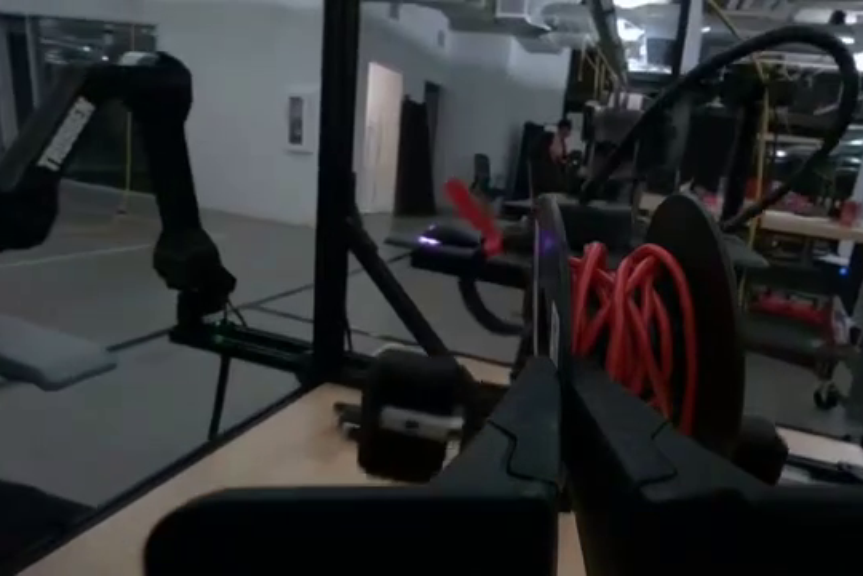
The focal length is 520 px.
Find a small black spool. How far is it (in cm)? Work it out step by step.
Position in the image: (416, 384)
Edge pixels: (362, 409), (458, 423)
Apparent size = √((458 - 362)² + (423 - 409)²) = 97 px
Real size ≈ 4.4 cm
Depth = focal length × real size / apparent size = 520 × 4.4 / 97 = 23.6 cm
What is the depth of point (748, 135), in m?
1.279
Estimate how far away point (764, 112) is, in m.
1.240
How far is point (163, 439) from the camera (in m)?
1.876
